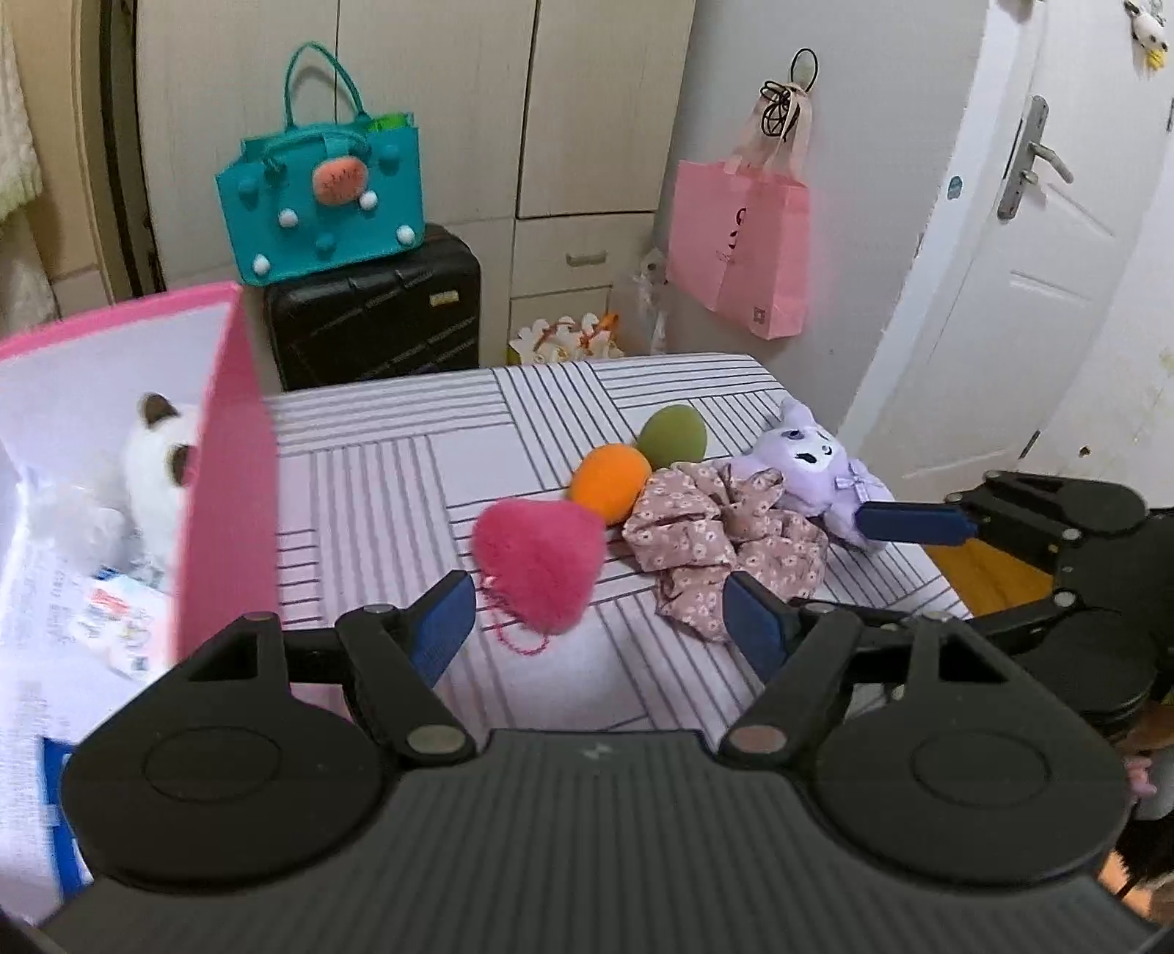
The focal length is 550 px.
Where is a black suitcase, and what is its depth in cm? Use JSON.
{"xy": [405, 312], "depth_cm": 77.7}
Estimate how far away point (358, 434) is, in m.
0.303
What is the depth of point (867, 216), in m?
0.661
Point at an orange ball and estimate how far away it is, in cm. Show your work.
Position in the image: (609, 478)
Edges: (583, 461), (637, 497)
Apparent span = √((637 − 583)² + (497 − 461)²) = 65 px
Real span ≈ 3.2 cm
Depth = focal length × real span ÷ apparent span = 550 × 3.2 ÷ 65 = 27.1 cm
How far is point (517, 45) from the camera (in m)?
0.746
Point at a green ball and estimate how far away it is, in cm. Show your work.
Position in the image: (674, 435)
Edges: (637, 442), (706, 429)
Apparent span = √((706 − 637)² + (442 − 429)²) = 70 px
Real span ≈ 3.9 cm
Depth = focal length × real span ÷ apparent span = 550 × 3.9 ÷ 70 = 30.6 cm
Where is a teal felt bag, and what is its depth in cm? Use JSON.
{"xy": [320, 197], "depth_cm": 60.1}
